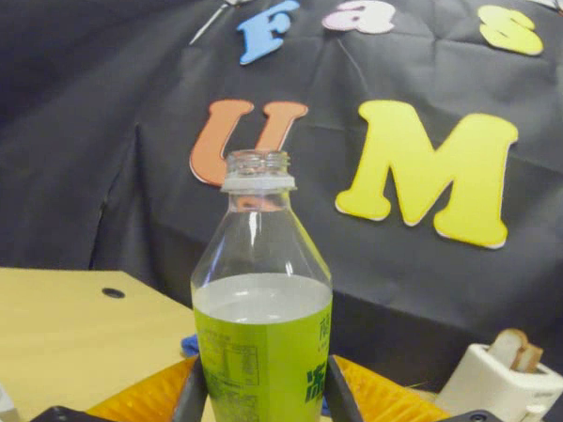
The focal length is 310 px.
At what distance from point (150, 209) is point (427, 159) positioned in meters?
0.77

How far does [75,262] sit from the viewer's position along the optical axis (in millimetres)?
869

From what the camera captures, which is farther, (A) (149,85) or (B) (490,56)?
(A) (149,85)

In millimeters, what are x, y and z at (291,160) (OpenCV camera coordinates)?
(25, -139, 718)

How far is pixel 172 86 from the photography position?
3.530ft

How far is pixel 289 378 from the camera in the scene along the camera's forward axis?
0.10 meters

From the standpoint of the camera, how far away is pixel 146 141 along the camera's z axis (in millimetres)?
980

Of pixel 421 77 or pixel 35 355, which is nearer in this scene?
pixel 35 355

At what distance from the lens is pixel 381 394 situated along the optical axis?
0.298 ft

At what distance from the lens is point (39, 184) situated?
0.77 m

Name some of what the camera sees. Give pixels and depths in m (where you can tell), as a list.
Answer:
- white toaster [499,384]: 0.235 m
- clear water bottle [261,332]

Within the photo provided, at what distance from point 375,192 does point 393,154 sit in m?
0.10

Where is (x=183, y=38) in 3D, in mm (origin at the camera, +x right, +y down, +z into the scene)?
(-444, -926, 1142)

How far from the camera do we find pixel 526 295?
1.262 feet

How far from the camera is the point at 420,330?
46.7 cm

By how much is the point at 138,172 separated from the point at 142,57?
0.58 m

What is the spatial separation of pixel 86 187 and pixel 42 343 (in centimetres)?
75.6
